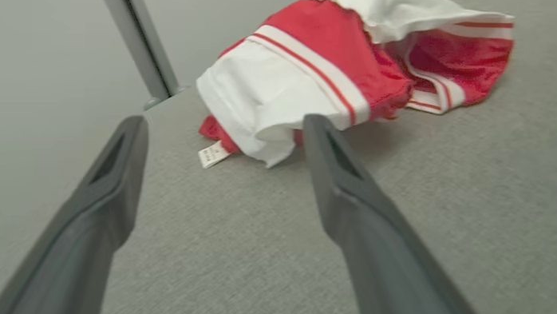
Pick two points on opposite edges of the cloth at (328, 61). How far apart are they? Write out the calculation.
Physical span ~ 21.7 cm
Edges: (203, 100), (489, 12)
Apparent span = sqrt((489 - 203)**2 + (100 - 12)**2) = 299 px
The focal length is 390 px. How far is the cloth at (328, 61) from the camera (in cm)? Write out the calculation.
Depth = focal length * physical span / apparent span = 390 * 21.7 / 299 = 28.3 cm
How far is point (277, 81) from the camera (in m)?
0.274
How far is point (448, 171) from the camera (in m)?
0.240
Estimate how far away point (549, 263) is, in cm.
17.9
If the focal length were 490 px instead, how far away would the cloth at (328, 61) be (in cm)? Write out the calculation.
Depth = focal length * physical span / apparent span = 490 * 21.7 / 299 = 35.6 cm
